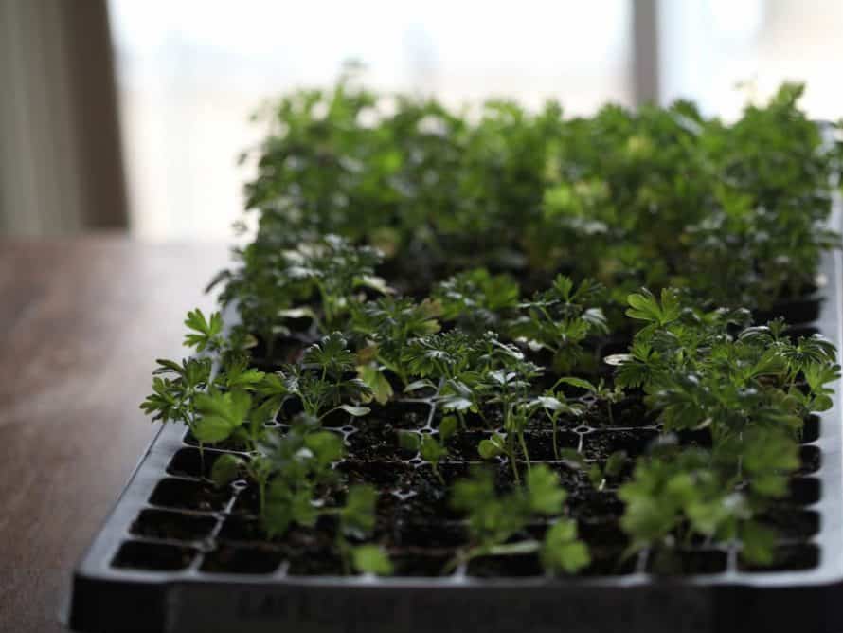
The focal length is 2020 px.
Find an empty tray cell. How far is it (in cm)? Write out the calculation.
Position in the image: (172, 525)
Endpoints: (131, 524), (214, 527)
Apparent size = √((214 − 131)² + (527 − 524)²) = 83 px
Actual size ≈ 3.3 cm
Distance from the camera = focal length × actual size / apparent size = 2020 × 3.3 / 83 = 80.3 cm
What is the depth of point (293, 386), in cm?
86.9
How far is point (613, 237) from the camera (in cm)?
111.2
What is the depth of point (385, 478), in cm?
85.3
